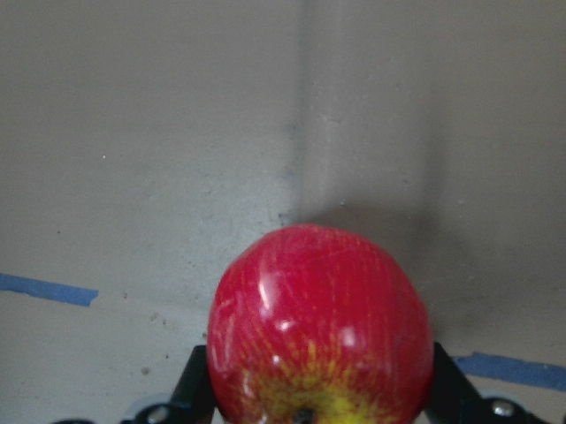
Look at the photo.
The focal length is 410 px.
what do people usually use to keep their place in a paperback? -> a bookmark
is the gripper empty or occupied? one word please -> occupied
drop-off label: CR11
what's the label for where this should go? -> CR11
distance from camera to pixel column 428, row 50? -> 15.6 cm
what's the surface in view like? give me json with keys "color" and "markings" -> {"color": "grey", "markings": "strips of blue tape"}
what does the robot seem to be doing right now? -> it seems to be gripping or picking up a piece of fruit.
